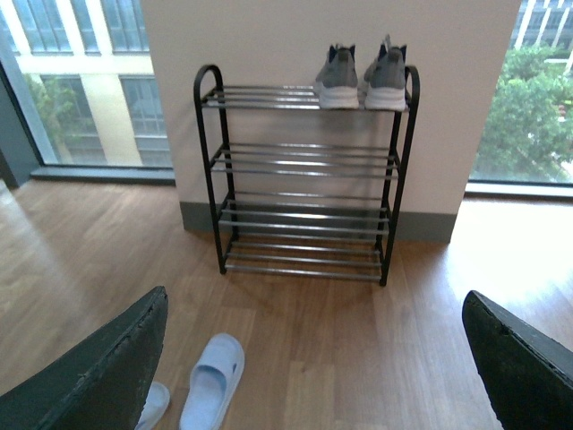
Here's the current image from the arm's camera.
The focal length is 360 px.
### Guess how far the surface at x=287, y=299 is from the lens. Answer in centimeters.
95.7cm

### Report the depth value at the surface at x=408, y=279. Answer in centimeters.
103.0cm

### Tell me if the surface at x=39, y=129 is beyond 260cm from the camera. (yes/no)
no

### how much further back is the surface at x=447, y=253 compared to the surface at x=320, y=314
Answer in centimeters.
22.1cm

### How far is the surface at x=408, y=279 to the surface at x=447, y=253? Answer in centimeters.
20.3cm

